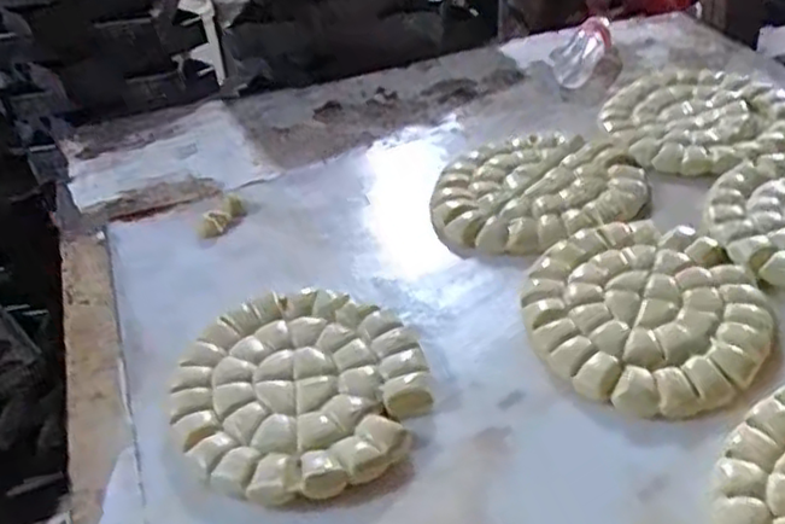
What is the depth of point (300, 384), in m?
0.867
